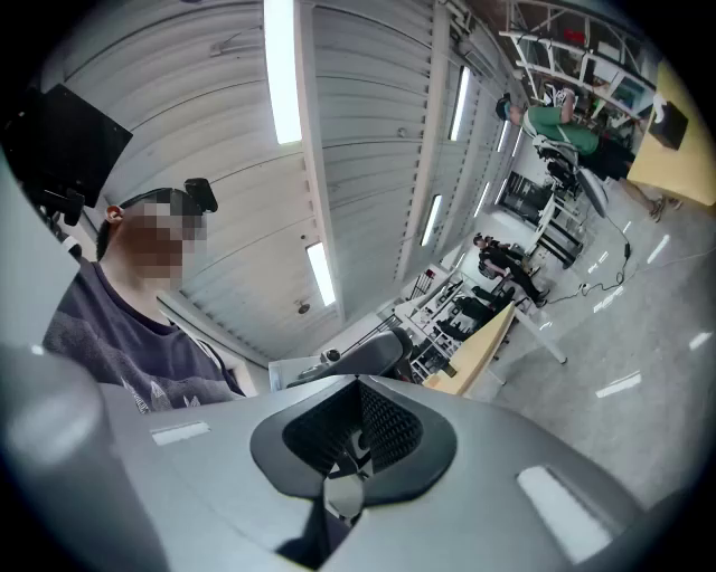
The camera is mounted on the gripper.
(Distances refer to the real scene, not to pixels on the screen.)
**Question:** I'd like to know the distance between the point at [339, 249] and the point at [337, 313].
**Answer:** around 156 cm

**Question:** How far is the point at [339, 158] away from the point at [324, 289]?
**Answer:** around 168 cm

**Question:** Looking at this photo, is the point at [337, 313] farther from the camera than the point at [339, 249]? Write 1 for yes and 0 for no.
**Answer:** 1

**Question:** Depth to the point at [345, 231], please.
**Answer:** around 242 cm

